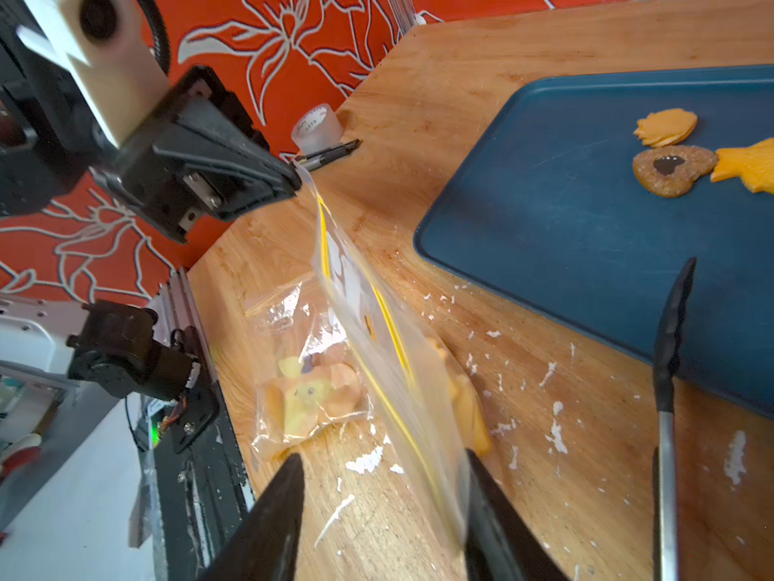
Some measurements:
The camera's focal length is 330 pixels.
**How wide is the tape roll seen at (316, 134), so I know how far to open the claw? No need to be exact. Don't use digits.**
Nine centimetres

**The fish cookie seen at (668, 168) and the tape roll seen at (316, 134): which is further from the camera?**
The tape roll

